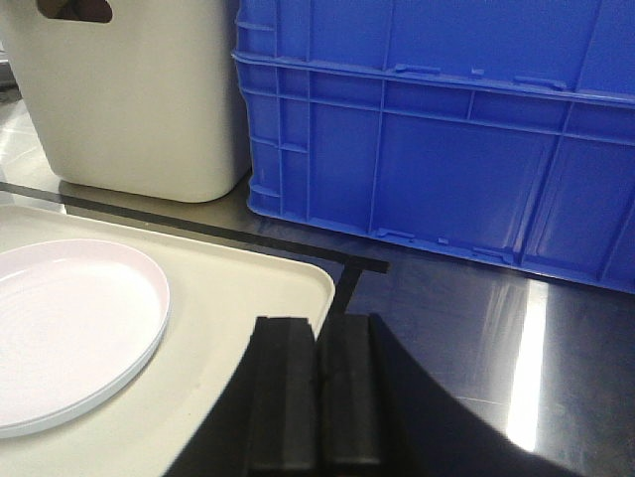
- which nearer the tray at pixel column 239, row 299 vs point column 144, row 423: Point column 144, row 423
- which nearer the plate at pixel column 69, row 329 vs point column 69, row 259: The plate at pixel column 69, row 329
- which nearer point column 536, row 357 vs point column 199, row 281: Point column 536, row 357
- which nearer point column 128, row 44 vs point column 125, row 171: Point column 128, row 44
